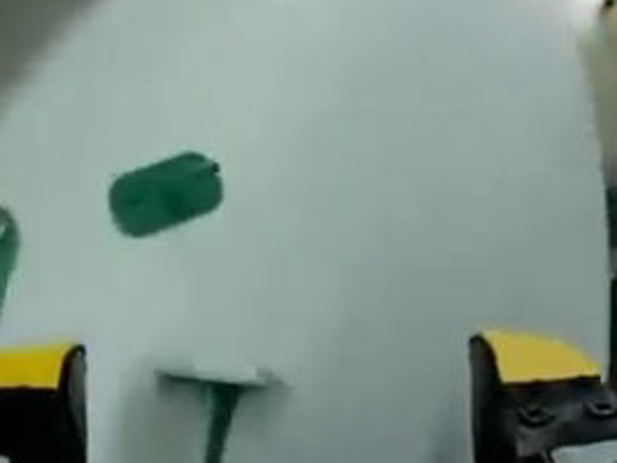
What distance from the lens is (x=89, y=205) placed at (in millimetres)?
182

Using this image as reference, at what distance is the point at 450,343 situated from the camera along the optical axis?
7.31 inches

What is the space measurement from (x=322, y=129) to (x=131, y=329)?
0.119m

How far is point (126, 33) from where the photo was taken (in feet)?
0.732

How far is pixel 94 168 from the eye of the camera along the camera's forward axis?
18.9cm

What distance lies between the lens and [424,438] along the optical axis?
0.167m

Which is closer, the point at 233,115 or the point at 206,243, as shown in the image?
the point at 206,243

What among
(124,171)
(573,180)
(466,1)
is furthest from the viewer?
(466,1)

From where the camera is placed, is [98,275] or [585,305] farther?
[585,305]

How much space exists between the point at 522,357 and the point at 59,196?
0.171m

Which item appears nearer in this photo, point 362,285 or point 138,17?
point 362,285

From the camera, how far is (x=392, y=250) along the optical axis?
199 mm

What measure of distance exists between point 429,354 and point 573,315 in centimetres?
7.5

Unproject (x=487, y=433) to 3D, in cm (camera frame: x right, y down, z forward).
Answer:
(3.7, 4.3, 9.2)

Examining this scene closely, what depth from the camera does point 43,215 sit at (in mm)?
175

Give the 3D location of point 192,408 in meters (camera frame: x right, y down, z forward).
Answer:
(-0.037, 0.062, 0.158)

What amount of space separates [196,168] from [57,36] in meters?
0.116

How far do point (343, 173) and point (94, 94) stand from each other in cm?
11.8

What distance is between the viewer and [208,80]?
0.220m

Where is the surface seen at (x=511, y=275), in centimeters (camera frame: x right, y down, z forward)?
(8.7, 2.3, 20.4)

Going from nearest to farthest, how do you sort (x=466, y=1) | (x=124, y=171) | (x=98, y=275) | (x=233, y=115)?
(x=98, y=275), (x=124, y=171), (x=233, y=115), (x=466, y=1)

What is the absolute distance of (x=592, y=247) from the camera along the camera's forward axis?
8.58 inches

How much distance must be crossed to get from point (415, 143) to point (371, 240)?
5.7 cm
